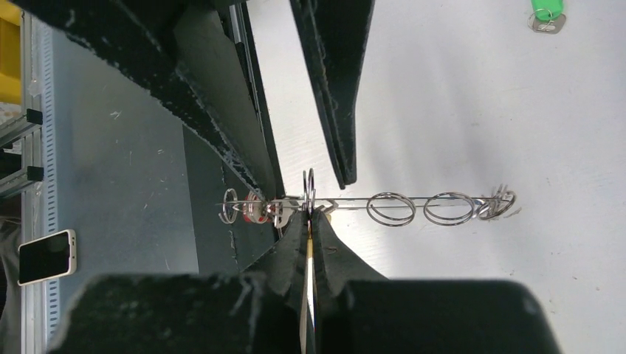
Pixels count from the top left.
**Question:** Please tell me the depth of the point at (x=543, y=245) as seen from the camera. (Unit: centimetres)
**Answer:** 28.9 centimetres

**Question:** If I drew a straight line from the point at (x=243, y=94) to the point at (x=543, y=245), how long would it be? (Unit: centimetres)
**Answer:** 30.4 centimetres

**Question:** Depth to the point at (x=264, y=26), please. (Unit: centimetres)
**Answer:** 45.2 centimetres

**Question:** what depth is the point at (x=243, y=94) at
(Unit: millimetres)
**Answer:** 128 millimetres

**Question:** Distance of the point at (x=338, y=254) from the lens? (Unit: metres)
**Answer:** 0.092 metres

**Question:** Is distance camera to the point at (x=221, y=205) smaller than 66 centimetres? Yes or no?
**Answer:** yes

